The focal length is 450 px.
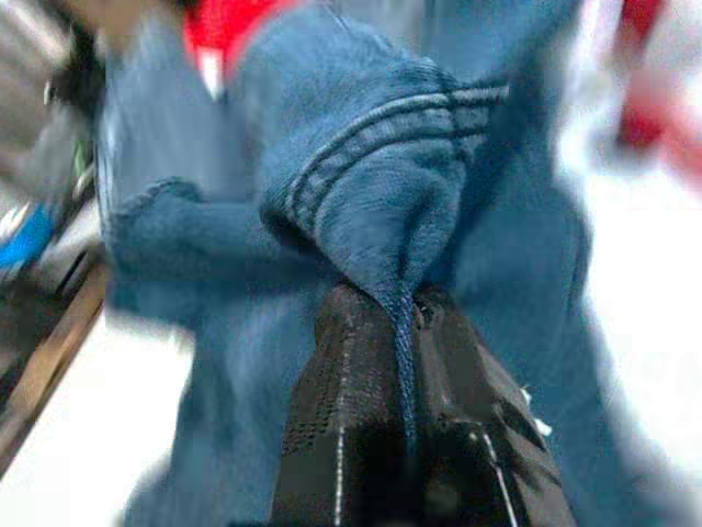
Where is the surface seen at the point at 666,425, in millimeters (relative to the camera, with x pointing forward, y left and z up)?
(134, -94, -47)

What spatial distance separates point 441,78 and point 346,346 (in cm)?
6.0

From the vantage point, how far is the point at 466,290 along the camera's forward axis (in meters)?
0.11

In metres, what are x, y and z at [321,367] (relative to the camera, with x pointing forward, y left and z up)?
(0.067, 0.005, -0.015)

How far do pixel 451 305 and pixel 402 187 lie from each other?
2.3cm

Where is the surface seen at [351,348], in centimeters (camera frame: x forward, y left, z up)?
(6.7, 0.0, -1.2)

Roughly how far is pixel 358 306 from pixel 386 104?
4.2 cm

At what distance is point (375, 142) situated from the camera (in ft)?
0.28

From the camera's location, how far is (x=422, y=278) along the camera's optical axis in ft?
0.27

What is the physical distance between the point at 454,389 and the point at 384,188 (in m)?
0.04

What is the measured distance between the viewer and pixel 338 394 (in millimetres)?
61

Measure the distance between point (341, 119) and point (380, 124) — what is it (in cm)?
1.0

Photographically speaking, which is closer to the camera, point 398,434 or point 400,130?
point 398,434

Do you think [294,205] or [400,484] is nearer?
[400,484]

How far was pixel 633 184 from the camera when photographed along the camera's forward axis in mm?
160

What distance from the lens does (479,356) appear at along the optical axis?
0.07 meters

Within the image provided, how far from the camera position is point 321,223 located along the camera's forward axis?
3.36 inches

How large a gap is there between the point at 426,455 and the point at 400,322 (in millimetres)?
21

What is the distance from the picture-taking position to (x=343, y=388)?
0.06 metres

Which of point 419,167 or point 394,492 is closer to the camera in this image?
point 394,492

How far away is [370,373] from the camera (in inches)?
2.52
